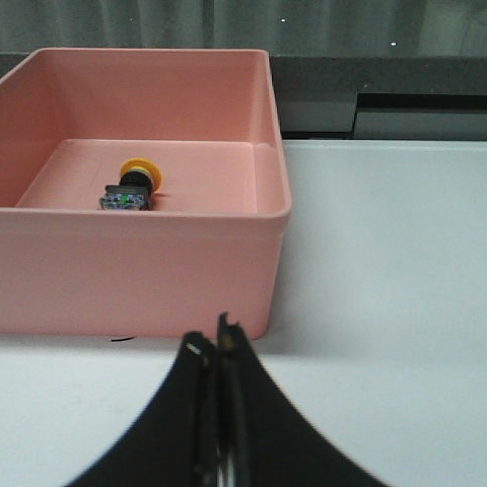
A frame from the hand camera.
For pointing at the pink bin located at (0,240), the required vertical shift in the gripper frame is down.
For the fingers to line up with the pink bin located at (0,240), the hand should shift 118 mm to the left.
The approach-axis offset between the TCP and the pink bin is 161 mm.
